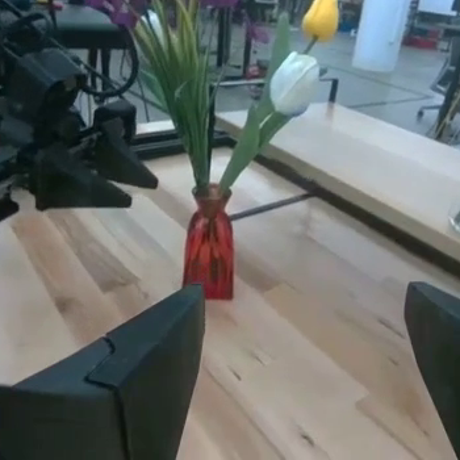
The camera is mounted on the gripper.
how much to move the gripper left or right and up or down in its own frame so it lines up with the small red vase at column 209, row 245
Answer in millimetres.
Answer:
64 mm left, then 103 mm down
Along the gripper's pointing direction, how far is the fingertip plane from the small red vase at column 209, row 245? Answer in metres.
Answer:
about 0.276 m
